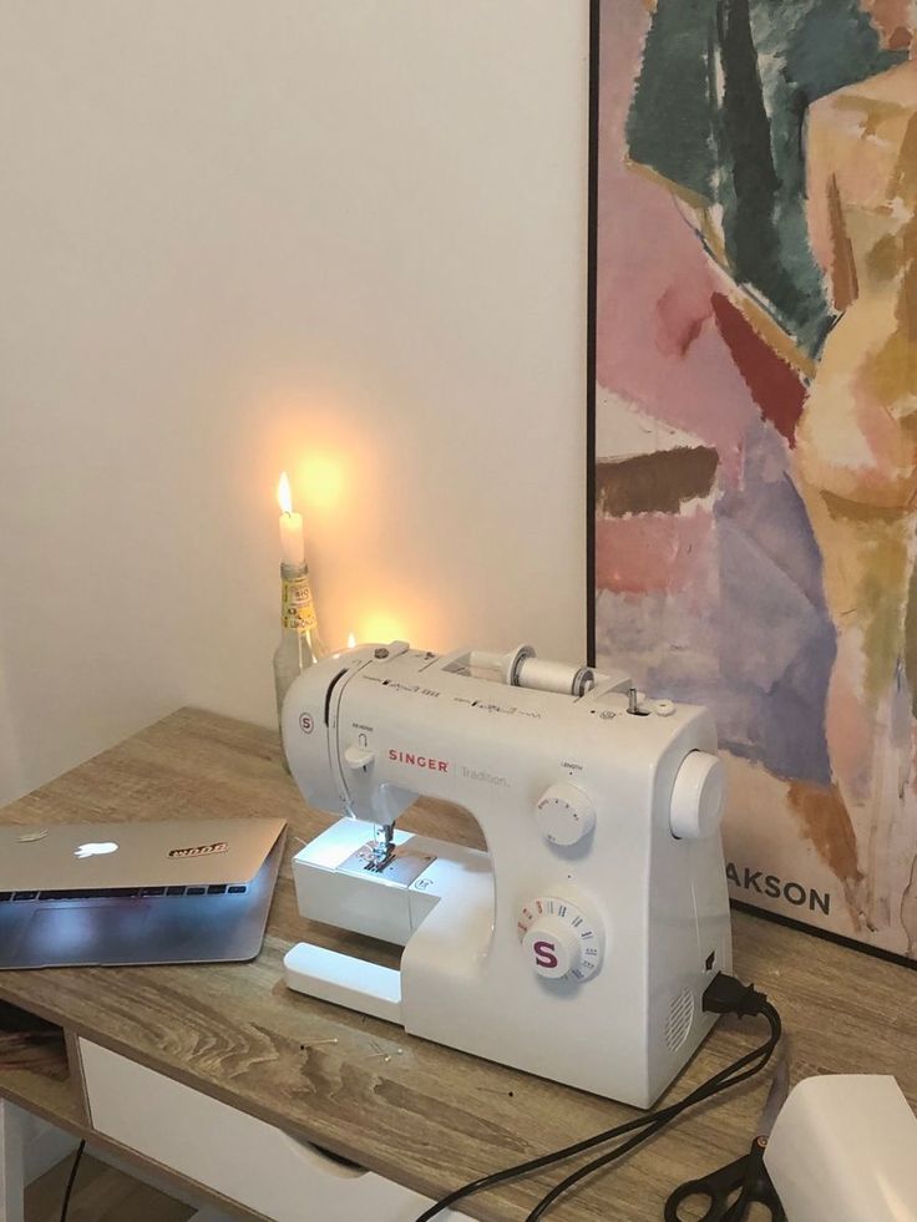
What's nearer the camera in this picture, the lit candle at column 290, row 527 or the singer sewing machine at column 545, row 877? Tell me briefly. The singer sewing machine, by the look of it.
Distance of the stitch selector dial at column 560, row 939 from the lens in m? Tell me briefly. The depth is 1.30 metres.
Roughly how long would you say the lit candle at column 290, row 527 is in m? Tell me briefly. 0.09 metres, roughly.
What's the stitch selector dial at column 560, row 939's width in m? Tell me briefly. 0.07 metres wide.
